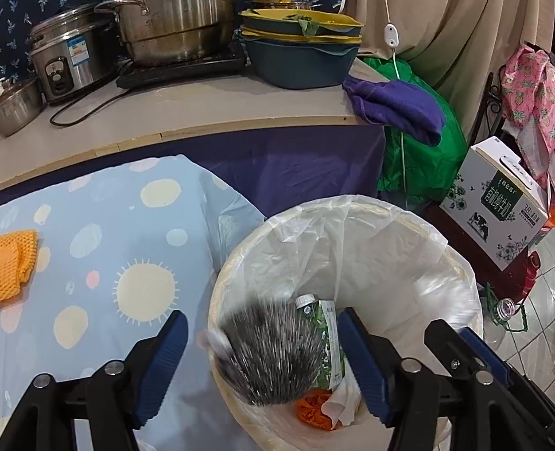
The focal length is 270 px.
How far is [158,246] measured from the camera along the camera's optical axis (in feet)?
0.871

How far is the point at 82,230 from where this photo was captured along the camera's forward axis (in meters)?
0.268

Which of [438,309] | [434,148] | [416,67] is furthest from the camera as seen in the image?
[416,67]

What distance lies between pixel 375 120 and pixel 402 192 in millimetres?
353

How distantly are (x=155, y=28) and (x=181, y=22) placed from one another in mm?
52

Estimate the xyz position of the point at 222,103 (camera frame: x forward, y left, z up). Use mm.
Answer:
(414, 88, 203)

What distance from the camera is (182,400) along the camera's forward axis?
0.173 metres

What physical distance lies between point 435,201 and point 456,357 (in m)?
0.703

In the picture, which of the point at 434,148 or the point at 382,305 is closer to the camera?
the point at 382,305

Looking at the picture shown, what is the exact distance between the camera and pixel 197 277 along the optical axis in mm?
250

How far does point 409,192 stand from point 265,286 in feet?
1.772

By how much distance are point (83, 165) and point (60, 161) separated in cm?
4.5

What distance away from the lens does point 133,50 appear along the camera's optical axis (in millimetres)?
442

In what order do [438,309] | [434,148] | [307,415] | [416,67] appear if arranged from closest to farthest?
1. [438,309]
2. [307,415]
3. [434,148]
4. [416,67]

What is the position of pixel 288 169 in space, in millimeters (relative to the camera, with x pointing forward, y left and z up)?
(577, -23, 119)

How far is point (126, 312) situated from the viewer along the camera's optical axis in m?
0.214

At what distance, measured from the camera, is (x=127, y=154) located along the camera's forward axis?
364 mm

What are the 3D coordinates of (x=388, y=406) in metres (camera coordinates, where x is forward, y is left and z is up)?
(0.061, -0.033, -0.051)

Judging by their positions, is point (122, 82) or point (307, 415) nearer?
point (307, 415)

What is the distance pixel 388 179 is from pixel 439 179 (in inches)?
5.48

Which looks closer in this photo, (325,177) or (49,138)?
(49,138)

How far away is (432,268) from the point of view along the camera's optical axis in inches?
9.90

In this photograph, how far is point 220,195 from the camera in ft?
1.304
